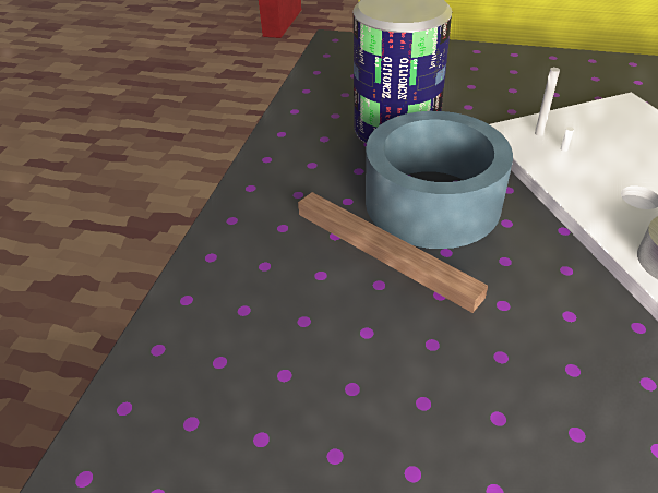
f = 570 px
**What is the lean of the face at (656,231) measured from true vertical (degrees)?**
Approx. 89 degrees.

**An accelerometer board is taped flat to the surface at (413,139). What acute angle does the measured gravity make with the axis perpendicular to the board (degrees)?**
Approx. 90 degrees.

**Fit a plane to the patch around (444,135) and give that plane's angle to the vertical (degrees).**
Approx. 0 degrees.

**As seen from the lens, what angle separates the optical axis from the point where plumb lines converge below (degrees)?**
Approx. 46 degrees.

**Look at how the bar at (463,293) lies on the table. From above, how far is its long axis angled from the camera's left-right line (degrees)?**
Approx. 41 degrees.

